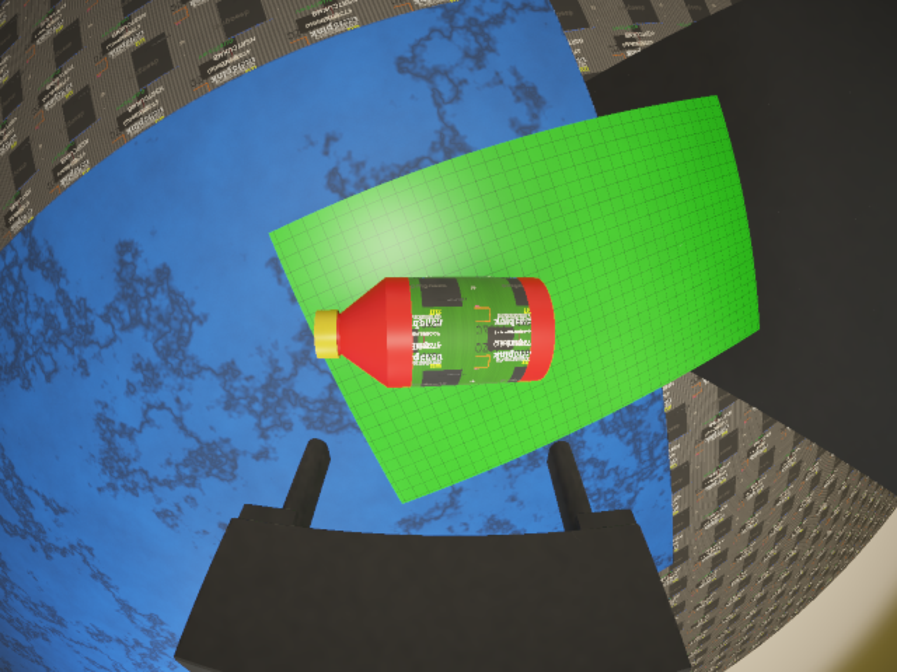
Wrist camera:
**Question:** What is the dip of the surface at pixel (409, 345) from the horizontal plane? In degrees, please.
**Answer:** 3 degrees.

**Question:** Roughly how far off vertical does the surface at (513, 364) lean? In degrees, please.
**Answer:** 67 degrees.

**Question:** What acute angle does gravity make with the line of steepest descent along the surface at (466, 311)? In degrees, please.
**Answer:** 57 degrees.

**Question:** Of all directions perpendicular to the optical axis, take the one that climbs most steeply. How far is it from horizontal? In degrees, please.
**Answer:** 18 degrees.

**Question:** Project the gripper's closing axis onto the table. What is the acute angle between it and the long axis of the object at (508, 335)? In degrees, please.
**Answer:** 1 degree.

